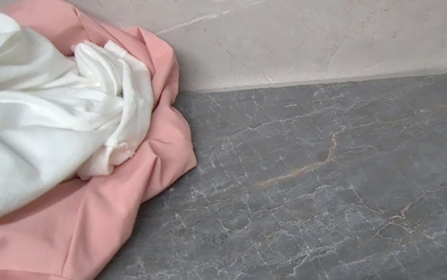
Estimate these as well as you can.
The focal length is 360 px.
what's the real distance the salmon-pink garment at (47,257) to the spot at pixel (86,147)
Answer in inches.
About 3.1 inches.
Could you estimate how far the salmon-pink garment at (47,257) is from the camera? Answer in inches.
About 10.7 inches.
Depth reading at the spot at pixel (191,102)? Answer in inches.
About 18.4 inches.
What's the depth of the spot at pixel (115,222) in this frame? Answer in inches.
About 11.6 inches.
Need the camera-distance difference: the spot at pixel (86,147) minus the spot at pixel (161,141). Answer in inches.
About -1.8 inches.
